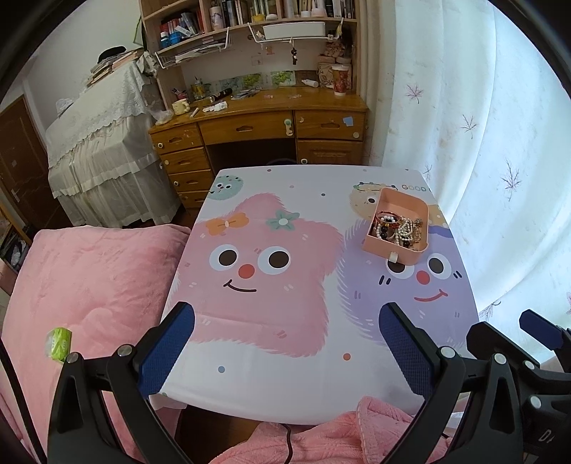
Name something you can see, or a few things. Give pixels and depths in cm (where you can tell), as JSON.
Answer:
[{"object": "white curtain", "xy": [481, 142]}, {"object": "cartoon-printed table", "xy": [271, 374], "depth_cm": 31.6}, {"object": "wooden desk", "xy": [260, 125], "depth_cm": 95.5}, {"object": "pink drawer-like tray", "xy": [402, 206], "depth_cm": 50.6}, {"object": "small green packet", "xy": [57, 344]}, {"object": "pink blanket", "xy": [89, 278]}]

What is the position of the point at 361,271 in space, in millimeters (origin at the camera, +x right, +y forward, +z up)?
(153, 416, -58)

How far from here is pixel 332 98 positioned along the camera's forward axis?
0.917 meters

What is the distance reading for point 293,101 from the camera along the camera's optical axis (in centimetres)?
90.6

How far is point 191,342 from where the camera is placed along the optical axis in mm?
358

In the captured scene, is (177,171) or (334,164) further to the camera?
(177,171)

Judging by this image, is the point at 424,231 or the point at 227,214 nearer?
the point at 424,231

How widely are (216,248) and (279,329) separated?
0.237m

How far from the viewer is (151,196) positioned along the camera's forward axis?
1.240 m

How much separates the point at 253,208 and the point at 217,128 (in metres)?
0.703

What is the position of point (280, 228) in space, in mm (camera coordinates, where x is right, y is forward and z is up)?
(-10, 504, 31)

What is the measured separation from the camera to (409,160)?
2.096 feet

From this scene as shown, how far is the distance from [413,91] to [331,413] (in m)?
0.813

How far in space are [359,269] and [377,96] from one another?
77.9cm

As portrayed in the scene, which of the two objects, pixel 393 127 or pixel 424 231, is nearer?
pixel 424 231

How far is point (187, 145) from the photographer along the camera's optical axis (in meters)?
1.061

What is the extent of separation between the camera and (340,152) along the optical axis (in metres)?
1.026

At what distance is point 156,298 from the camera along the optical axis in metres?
0.607
